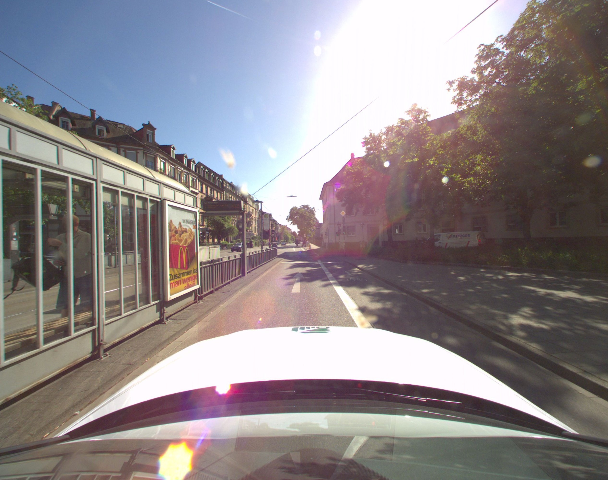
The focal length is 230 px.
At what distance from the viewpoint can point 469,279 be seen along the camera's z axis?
285 inches

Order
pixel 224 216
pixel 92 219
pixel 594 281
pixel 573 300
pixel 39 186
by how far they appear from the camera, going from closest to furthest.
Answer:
pixel 39 186
pixel 92 219
pixel 573 300
pixel 594 281
pixel 224 216

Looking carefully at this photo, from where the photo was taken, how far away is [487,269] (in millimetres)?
8780

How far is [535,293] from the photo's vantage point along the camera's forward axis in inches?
210

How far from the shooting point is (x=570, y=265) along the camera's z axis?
7.16 m

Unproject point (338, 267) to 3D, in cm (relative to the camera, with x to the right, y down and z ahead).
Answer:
(204, 160, 1372)

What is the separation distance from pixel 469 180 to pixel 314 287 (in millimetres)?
13623

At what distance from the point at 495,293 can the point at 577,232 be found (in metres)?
24.3

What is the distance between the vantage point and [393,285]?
775 cm

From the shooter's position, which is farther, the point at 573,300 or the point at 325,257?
the point at 325,257

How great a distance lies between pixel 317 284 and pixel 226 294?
316 centimetres

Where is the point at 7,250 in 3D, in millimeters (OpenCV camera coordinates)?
(-2645, 89, 2120)

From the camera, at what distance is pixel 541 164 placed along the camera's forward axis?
23.4 feet

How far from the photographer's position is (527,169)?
7.77m

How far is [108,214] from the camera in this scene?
10.5 ft

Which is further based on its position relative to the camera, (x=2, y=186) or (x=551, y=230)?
(x=551, y=230)

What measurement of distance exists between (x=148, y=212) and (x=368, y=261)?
1373cm

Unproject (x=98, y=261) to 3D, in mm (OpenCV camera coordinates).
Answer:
(-2642, 277, 3035)

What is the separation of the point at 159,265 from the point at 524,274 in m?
10.4

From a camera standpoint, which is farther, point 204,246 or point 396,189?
point 396,189

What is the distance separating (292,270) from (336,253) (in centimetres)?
1760

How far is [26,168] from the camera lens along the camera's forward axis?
2303 millimetres

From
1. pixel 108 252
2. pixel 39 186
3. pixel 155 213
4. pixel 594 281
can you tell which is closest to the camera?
pixel 39 186
